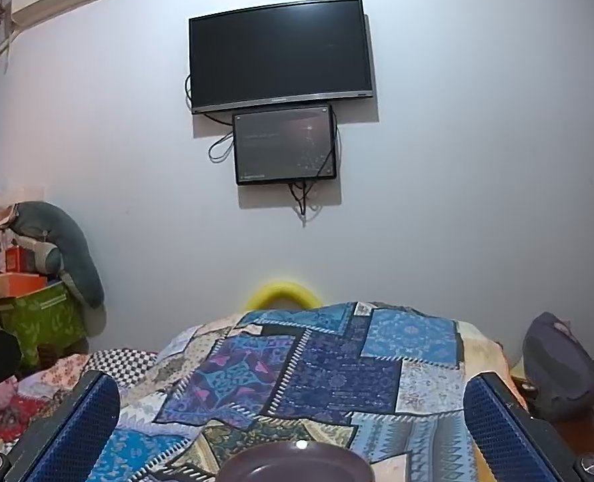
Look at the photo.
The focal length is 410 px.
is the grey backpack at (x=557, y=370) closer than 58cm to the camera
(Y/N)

N.

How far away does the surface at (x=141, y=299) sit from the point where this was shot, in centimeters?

177.4cm.

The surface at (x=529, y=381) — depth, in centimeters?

That's 146.7cm.

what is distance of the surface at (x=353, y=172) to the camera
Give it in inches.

Maybe 63.3in.

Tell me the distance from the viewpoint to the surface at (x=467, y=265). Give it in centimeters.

That's 160.0cm.

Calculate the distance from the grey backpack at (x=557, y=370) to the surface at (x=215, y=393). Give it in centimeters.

About 136.3cm.

